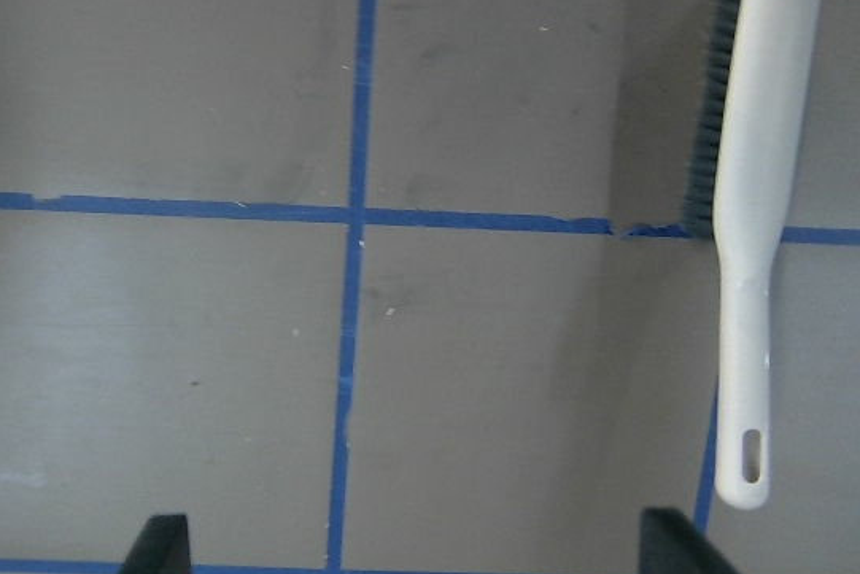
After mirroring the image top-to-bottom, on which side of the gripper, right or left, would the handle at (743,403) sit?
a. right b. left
a
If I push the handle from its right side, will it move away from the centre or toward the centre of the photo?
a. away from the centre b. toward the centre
b
